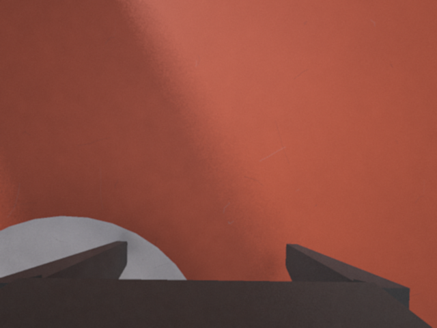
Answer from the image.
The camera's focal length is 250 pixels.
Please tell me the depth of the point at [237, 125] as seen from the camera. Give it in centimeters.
Around 14.7 cm.
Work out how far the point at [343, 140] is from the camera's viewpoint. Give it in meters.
Around 0.149 m.
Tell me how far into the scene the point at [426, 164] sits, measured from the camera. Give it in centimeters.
Around 15.1 cm.
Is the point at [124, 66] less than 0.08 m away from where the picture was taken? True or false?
False.
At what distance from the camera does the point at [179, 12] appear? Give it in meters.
Around 0.146 m.
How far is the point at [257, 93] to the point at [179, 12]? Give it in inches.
Around 2.6 in.
